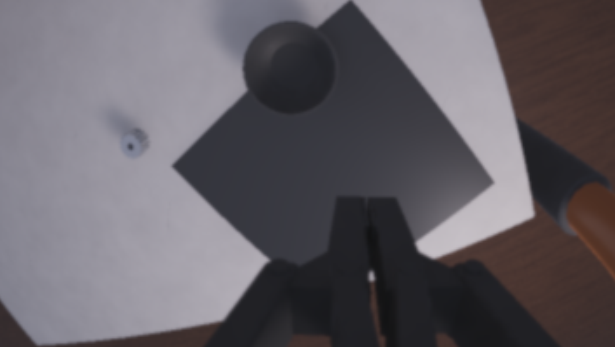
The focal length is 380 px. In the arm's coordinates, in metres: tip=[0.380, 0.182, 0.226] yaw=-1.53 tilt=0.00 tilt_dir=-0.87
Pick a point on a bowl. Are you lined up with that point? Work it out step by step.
Bowl: at (290, 68)
Going straight down, the gripper lands at: (347, 78)
Error right in the image ≈ -0.058 m
Error up in the image ≈ 0.009 m
Image right, in the arm's axes = (cos(yaw), sin(yaw)) = (cos(-1.53), sin(-1.53)) = (0.041, -0.999)
Image up, in the arm's axes = (-sin(yaw), cos(yaw)) = (0.999, 0.041)
Move = error right × image right + error up × image up = -0.058 × (0.041, -0.999) + 0.009 × (0.999, 0.041) = (0.007, 0.058) m
Goal = tip + move = (0.380, 0.182) + (0.007, 0.058) = (0.387, 0.240) m
Distance to move = √(0.007² + 0.058²) = 0.058 m
Lined up (within 0.02 m)? 0.058 ≥ 0.02, so no
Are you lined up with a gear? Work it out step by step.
Gear: at (135, 143)
Going straight down, the gripper lands at: (347, 78)
Error right in the image ≈ -0.234 m
Error up in the image ≈ -0.071 m
Image right, in the arm's axes = (cos(yaw), sin(yaw)) = (cos(-1.53), sin(-1.53)) = (0.041, -0.999)
Image up, in the arm's axes = (-sin(yaw), cos(yaw)) = (0.999, 0.041)
Move = error right × image right + error up × image up = -0.234 × (0.041, -0.999) + (-0.071) × (0.999, 0.041) = (-0.081, 0.231) m
Goal = tip + move = (0.380, 0.182) + (-0.081, 0.231) = (0.299, 0.413) m
Distance to move = √((-0.081)² + 0.231²) = 0.245 m
Lined up (within 0.02 m)? 0.245 ≥ 0.02, so no
